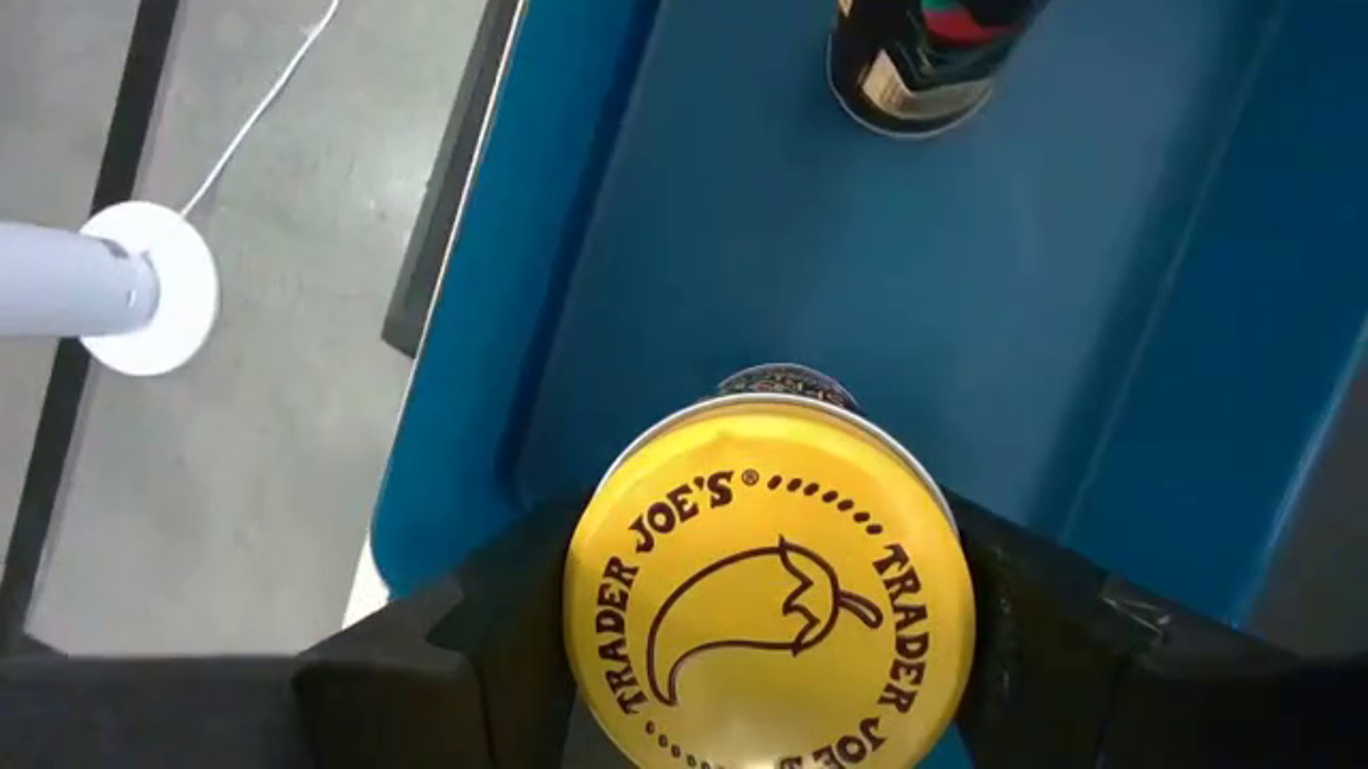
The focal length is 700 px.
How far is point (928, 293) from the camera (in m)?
0.205
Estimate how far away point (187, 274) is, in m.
1.150
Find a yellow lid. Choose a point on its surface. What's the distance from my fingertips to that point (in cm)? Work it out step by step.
Where the fingertips would meet: pixel (754, 512), depth ≈ 11.0 cm
Yellow lid: pixel (772, 594), depth ≈ 7.7 cm
Forward = object depth - fingertip depth = 7.7 - 11.0 = -3.3 cm
Right of the fingertips ≈ -0.1 cm
Down from the fingertips ≈ 0.3 cm
Distance = sqrt(forward^2 + right^2 + down^2) = sqrt((-3.3)^2 + (-0.1)^2 + 0.3^2) = 3.3 cm
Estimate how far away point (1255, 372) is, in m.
0.159
